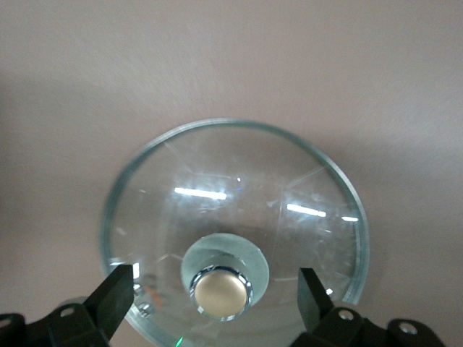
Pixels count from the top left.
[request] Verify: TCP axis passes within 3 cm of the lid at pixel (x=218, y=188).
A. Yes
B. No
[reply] B
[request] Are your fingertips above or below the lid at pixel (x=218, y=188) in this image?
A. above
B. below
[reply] B
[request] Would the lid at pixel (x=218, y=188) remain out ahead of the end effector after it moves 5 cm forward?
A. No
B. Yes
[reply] B
